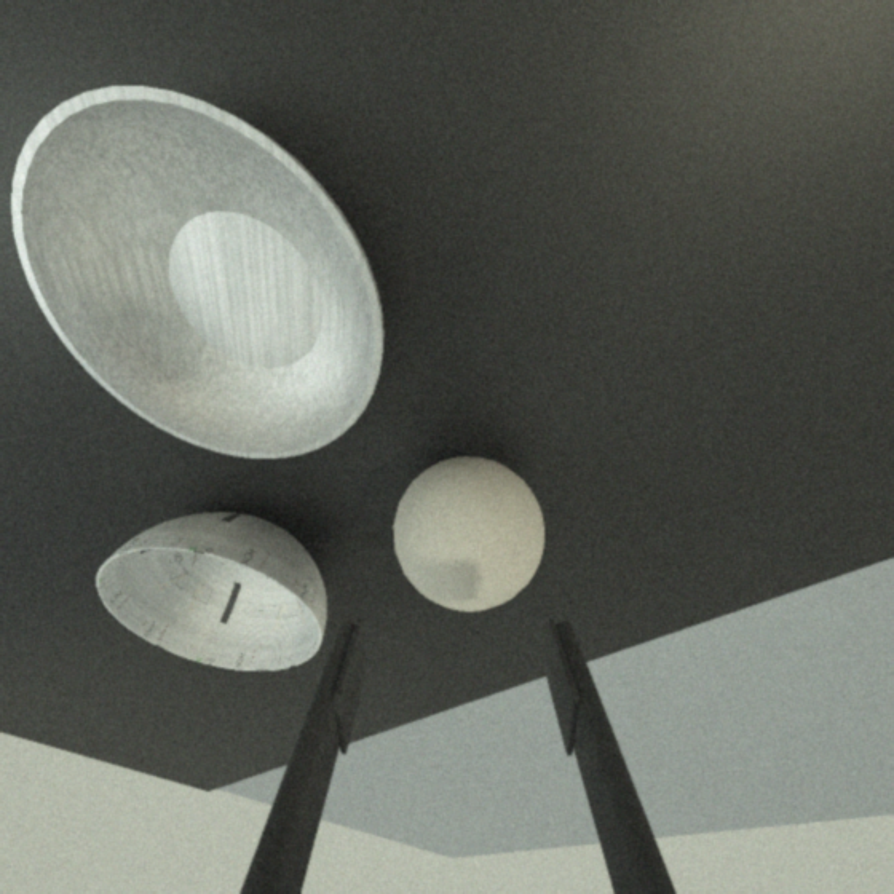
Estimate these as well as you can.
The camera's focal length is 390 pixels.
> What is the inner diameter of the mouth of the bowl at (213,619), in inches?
4.4
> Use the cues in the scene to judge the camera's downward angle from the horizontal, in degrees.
54
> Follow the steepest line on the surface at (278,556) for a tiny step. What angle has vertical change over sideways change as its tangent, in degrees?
76
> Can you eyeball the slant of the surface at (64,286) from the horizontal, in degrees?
65
